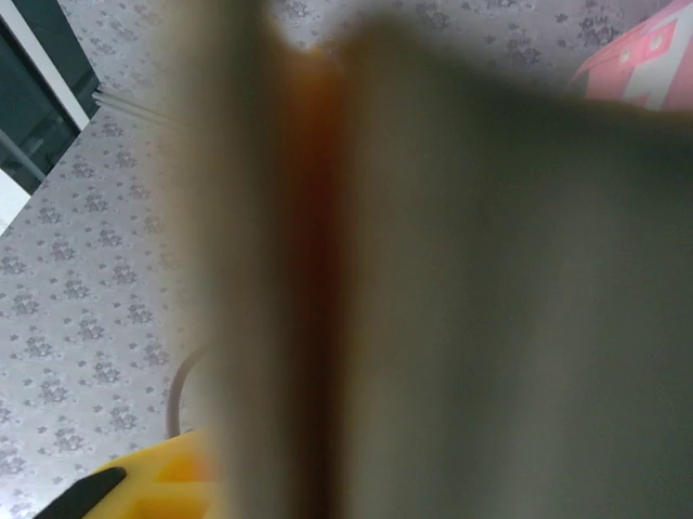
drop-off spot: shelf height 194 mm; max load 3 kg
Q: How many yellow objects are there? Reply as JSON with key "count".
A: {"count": 1}
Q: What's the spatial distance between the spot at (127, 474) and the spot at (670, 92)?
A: roughly 15.6 in
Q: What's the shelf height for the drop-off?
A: 194 mm
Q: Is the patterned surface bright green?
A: No, it is pale grey with darker flowers.
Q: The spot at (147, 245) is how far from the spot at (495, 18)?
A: roughly 28.3 in
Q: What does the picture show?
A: A blurry greyish-green object very close to the camera blocks most of the view, with flower-patterned wallpaper or fabric behind it, something pink and white at the top right, and a yellow and black item at the bottom left.
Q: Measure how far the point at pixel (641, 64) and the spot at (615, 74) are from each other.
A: roughly 1.3 in
